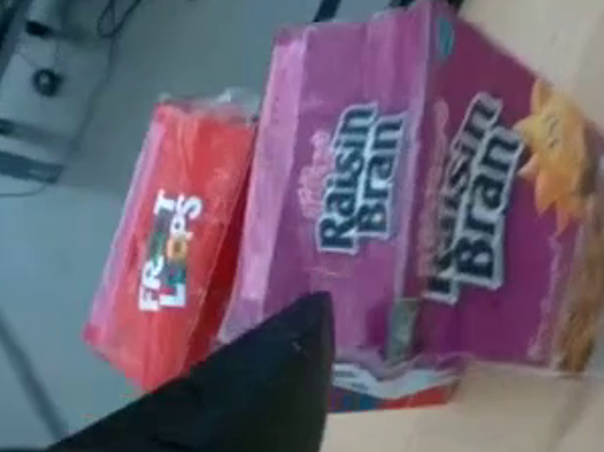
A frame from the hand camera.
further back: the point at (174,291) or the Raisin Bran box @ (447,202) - The point at (174,291).
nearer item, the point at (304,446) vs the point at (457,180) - The point at (304,446).
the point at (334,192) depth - 13 cm.
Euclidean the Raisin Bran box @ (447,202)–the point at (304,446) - 6 cm.
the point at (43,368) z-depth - 232 cm.
